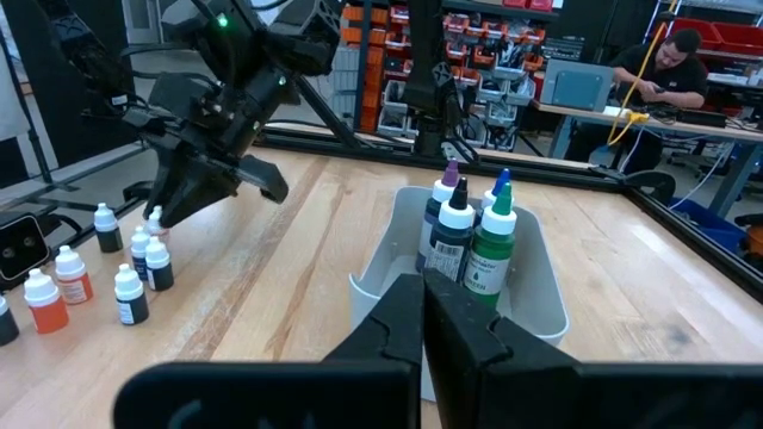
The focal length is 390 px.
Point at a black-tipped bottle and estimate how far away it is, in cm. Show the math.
Location: (448, 240)
Edges: (435, 224), (472, 232)
Apparent size = √((472 − 435)² + (232 − 224)²) = 38 px
True size ≈ 3.2 cm
Depth = focal length × true size / apparent size = 390 × 3.2 / 38 = 32.8 cm
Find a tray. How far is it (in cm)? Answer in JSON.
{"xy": [533, 305], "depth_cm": 31.9}
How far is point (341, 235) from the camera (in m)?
0.456
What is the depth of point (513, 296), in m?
0.370
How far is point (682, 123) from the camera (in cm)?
216.0
